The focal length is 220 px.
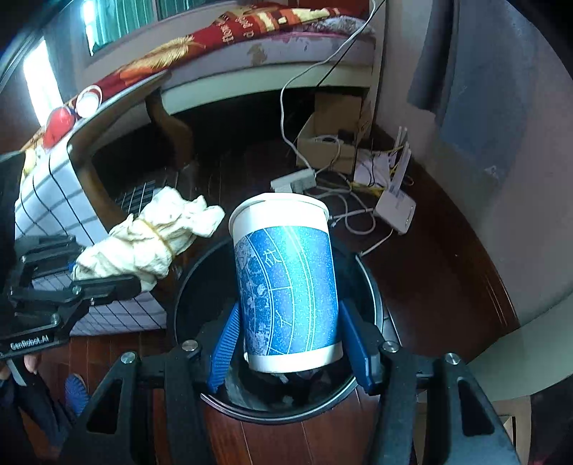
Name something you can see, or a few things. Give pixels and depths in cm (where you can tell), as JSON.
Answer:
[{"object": "dark wooden floor", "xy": [430, 258], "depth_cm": 51.5}, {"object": "blue-and-white paper cup", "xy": [287, 279], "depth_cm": 9.7}, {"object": "bin", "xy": [179, 297], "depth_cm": 23.7}, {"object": "checked cloth", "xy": [47, 200]}, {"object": "wad", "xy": [150, 240], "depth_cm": 12.2}, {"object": "white power strip", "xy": [294, 181], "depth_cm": 62.2}]

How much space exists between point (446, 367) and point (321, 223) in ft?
0.300

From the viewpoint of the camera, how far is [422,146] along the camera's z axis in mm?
591

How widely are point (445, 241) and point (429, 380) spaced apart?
640 mm

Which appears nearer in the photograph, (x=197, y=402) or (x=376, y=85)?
(x=197, y=402)

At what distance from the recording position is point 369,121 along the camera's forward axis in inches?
22.74

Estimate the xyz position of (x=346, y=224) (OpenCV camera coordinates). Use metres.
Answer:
(0.158, -0.063, 0.589)

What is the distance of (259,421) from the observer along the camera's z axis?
0.509 ft

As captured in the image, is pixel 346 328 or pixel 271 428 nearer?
pixel 346 328

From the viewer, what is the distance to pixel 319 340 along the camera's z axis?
9.3 centimetres

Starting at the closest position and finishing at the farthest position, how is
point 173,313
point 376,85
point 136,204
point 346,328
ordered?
point 346,328 < point 173,313 < point 136,204 < point 376,85

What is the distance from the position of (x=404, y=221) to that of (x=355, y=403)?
48.1 cm

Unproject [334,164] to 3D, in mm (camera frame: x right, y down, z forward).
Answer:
(152, -274, 685)

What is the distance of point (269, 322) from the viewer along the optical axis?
9.4cm

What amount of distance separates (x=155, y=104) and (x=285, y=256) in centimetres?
66.5

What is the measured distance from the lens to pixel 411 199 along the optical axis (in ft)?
1.952

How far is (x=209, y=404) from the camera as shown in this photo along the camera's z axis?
163 mm

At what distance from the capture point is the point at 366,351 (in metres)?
0.073
